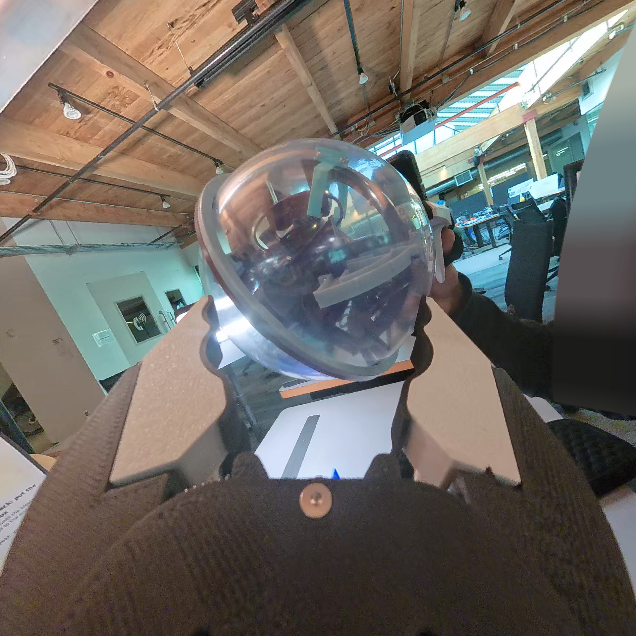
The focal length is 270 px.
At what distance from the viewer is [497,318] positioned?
30.6cm

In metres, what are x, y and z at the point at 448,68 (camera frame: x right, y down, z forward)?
(1.767, -3.388, 3.618)

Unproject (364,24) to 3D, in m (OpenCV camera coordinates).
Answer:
(0.517, -3.243, 2.944)

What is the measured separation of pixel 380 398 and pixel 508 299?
0.992 metres

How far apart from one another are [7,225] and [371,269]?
574.0 cm

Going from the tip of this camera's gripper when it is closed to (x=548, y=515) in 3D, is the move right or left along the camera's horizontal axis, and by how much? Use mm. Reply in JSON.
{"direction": "right", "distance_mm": 45}

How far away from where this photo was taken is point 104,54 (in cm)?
204.3

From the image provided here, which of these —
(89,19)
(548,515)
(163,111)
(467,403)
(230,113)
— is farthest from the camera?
(230,113)

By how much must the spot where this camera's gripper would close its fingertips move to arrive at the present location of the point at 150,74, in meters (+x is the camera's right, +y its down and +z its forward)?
(-1.557, -2.244, 2.324)

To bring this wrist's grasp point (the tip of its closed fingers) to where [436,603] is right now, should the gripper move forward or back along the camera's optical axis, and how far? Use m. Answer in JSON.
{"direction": "back", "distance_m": 0.114}

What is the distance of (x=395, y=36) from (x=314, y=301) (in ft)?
15.780

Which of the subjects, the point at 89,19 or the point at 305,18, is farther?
the point at 305,18

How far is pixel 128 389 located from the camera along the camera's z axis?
3.04 inches

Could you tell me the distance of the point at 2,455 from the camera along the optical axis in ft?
1.137

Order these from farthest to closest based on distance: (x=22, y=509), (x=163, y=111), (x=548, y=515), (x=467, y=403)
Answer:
(x=163, y=111) → (x=22, y=509) → (x=467, y=403) → (x=548, y=515)

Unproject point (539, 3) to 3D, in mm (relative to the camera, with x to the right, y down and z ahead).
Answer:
(3118, -4428, 3757)

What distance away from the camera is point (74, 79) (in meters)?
2.318

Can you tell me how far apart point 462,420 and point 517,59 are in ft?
20.849

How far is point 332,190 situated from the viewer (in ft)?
0.424

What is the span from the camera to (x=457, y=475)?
60mm

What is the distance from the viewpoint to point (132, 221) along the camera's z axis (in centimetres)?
476.7

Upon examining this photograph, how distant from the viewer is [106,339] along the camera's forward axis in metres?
4.414

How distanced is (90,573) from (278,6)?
9.847ft

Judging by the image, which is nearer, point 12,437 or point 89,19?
point 12,437

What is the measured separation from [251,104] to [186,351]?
14.549 ft

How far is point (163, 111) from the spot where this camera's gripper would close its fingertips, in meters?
4.075

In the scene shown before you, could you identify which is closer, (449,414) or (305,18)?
(449,414)
